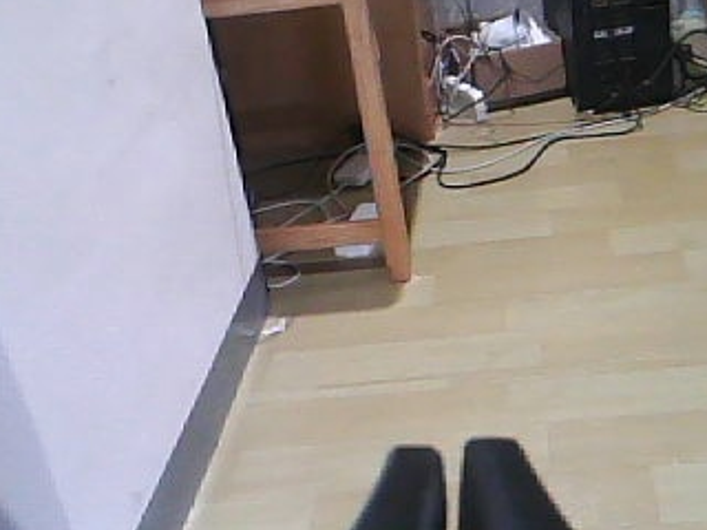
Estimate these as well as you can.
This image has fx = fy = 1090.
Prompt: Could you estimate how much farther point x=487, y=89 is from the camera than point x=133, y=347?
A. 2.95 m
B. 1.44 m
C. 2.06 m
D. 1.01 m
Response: B. 1.44 m

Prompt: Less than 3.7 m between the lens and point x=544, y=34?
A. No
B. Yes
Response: B. Yes

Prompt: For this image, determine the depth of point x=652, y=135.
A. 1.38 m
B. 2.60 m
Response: B. 2.60 m

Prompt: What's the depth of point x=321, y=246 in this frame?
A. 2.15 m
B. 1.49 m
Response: A. 2.15 m

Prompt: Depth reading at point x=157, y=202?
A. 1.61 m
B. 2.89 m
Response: A. 1.61 m

